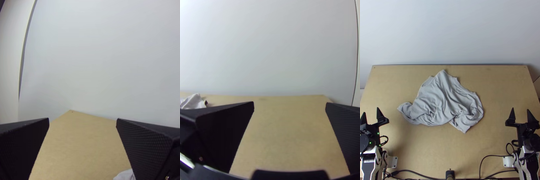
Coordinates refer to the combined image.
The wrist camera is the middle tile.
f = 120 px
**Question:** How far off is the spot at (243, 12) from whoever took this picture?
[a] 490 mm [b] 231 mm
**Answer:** a

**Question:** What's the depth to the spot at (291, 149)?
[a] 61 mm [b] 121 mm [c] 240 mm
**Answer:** c

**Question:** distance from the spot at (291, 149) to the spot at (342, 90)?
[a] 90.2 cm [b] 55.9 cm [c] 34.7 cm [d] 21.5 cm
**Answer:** b

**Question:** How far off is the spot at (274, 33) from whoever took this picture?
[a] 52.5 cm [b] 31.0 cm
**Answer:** a

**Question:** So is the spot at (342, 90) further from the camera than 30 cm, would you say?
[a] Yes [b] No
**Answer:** a

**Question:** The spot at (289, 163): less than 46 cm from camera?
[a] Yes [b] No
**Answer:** a

